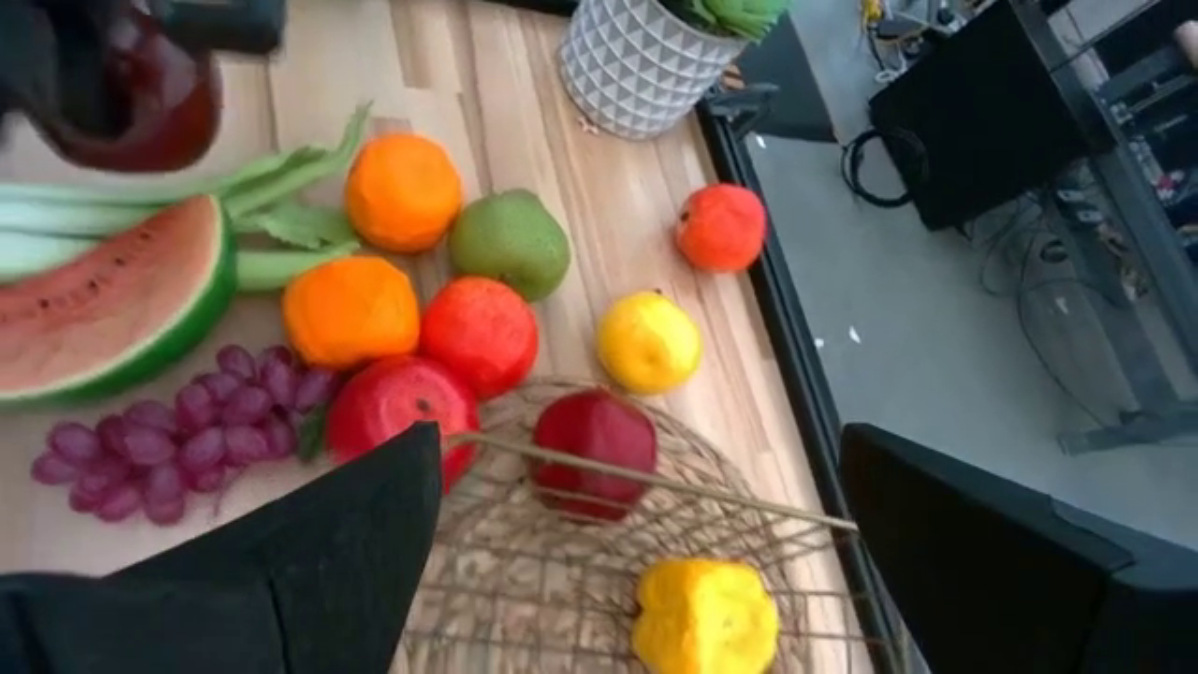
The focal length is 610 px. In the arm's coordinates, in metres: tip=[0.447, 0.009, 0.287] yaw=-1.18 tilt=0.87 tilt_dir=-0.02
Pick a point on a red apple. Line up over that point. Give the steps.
Red apple: pixel (592, 427)
Going straight down, the gripper lands at: (397, 554)
Error right in the picture ~ 0.090 m
Error up in the picture ~ 0.069 m
Picture right, in the arm's axes = (cos(yaw), sin(yaw)) = (cos(-1.18), sin(-1.18)) = (0.381, -0.925)
Picture up, in the arm's axes = (-sin(yaw), cos(yaw)) = (0.925, 0.381)
Move = error right * picture right + error up * picture up = 0.090 * (0.381, -0.925) + 0.069 * (0.925, 0.381) = (0.098, -0.057) m
Goal = tip + move = (0.447, 0.009) + (0.098, -0.057) = (0.545, -0.048) m
Distance to move = sqrt(0.098**2 + (-0.057)**2) = 0.113 m
Already lined up (within 0.02 m)? 0.113 >= 0.02, so no
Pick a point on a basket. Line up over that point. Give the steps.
Basket: pixel (526, 598)
Going straight down, the gripper lands at: (397, 554)
Error right in the picture ~ 0.081 m
Error up in the picture ~ -0.022 m
Picture right, in the arm's axes = (cos(yaw), sin(yaw)) = (cos(-1.18), sin(-1.18)) = (0.381, -0.925)
Picture up, in the arm's axes = (-sin(yaw), cos(yaw)) = (0.925, 0.381)
Move = error right * picture right + error up * picture up = 0.081 * (0.381, -0.925) + (-0.022) * (0.925, 0.381) = (0.011, -0.083) m
Goal = tip + move = (0.447, 0.009) + (0.011, -0.083) = (0.458, -0.074) m
Distance to move = sqrt(0.011**2 + (-0.083)**2) = 0.084 m
Already lined up (within 0.02 m)? 0.084 >= 0.02, so no
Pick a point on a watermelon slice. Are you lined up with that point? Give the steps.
Watermelon slice: pixel (105, 319)
Going straight down, the gripper lands at: (397, 554)
Error right in the picture ~ -0.155 m
Error up in the picture ~ 0.096 m
Picture right, in the arm's axes = (cos(yaw), sin(yaw)) = (cos(-1.18), sin(-1.18)) = (0.381, -0.925)
Picture up, in the arm's axes = (-sin(yaw), cos(yaw)) = (0.925, 0.381)
Move = error right * picture right + error up * picture up = -0.155 * (0.381, -0.925) + 0.096 * (0.925, 0.381) = (0.030, 0.180) m
Goal = tip + move = (0.447, 0.009) + (0.030, 0.180) = (0.477, 0.189) m
Distance to move = sqrt(0.030**2 + 0.180**2) = 0.182 m
Lined up (within 0.02 m)? 0.182 >= 0.02, so no
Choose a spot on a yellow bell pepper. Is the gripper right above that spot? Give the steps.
Yellow bell pepper: pixel (704, 630)
Going straight down, the gripper lands at: (397, 554)
Error right in the picture ~ 0.162 m
Error up in the picture ~ -0.038 m
Picture right, in the arm's axes = (cos(yaw), sin(yaw)) = (cos(-1.18), sin(-1.18)) = (0.381, -0.925)
Picture up, in the arm's axes = (-sin(yaw), cos(yaw)) = (0.925, 0.381)
Move = error right * picture right + error up * picture up = 0.162 * (0.381, -0.925) + (-0.038) * (0.925, 0.381) = (0.027, -0.164) m
Goal = tip + move = (0.447, 0.009) + (0.027, -0.164) = (0.474, -0.155) m
Distance to move = sqrt(0.027**2 + (-0.164)**2) = 0.166 m
Lined up (within 0.02 m)? 0.166 >= 0.02, so no
